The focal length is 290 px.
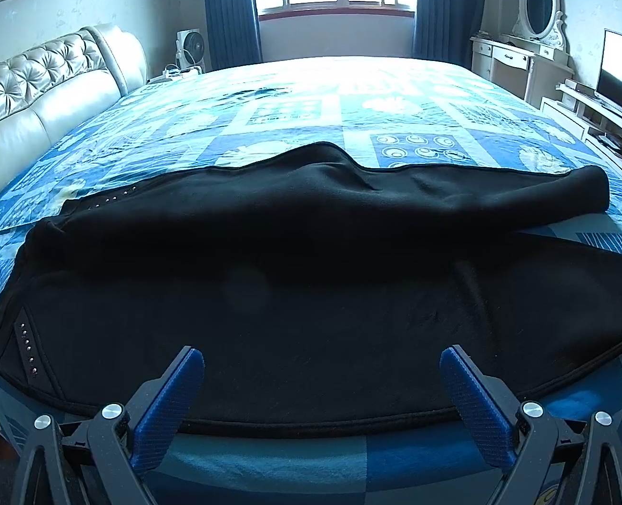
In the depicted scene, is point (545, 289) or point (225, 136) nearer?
point (545, 289)

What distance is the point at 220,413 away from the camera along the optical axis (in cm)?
14.4

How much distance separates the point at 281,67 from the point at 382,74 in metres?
0.476

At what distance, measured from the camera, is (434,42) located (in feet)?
7.042

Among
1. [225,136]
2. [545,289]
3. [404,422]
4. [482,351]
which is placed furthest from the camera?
[225,136]

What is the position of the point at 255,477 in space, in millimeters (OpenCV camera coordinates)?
(-31, 119, 120)

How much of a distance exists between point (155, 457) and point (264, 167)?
1.019ft

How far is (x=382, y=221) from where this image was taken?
232mm

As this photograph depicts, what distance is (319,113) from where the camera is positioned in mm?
525

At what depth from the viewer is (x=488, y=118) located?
1.689 feet

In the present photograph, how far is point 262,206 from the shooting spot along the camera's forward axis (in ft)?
0.783

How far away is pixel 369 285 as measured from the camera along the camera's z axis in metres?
0.205

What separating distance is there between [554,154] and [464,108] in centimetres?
24.8

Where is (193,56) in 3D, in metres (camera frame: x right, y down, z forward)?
(-1.090, -1.802, 2.082)

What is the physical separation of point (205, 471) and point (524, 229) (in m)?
0.337

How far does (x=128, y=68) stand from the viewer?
1228 millimetres

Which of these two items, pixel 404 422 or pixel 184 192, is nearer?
pixel 404 422

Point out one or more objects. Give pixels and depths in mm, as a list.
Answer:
- blue patterned sheet (413, 106): 552 mm
